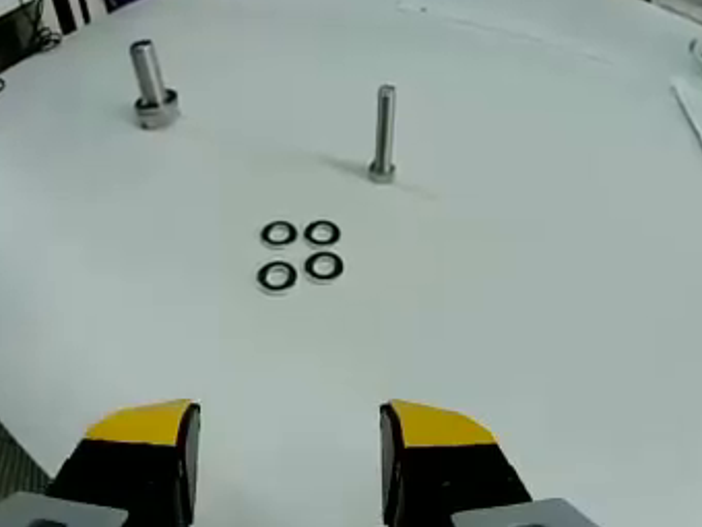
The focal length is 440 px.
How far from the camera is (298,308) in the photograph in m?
0.203

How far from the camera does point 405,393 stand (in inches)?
6.96

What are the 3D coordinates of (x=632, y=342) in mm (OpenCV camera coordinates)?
(148, 44, 190)

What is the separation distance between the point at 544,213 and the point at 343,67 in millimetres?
227

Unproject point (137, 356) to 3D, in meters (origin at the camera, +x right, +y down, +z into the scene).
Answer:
(-0.096, 0.045, 0.180)

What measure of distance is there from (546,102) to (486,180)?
0.470 ft

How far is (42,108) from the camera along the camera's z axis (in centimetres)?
34.1

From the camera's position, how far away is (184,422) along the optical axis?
0.300ft

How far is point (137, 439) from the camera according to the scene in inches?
3.22

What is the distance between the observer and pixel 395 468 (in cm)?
9.0

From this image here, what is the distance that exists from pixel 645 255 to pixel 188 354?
0.262 meters

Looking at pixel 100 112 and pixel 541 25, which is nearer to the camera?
pixel 100 112

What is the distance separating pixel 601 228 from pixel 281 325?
7.87 inches

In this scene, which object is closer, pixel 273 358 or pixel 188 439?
pixel 188 439

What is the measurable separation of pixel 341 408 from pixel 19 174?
0.304m

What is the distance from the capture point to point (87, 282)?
0.206m

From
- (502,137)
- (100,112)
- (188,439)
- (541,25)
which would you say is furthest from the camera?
(541,25)

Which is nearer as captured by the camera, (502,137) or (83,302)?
(83,302)

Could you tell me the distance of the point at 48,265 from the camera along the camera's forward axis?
212 mm

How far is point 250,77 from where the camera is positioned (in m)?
0.359

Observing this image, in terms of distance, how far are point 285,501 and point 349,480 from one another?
25 mm

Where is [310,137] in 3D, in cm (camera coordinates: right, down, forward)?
(-2.7, -8.7, 29.3)

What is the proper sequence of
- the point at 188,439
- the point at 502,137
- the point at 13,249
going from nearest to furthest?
the point at 188,439 → the point at 13,249 → the point at 502,137
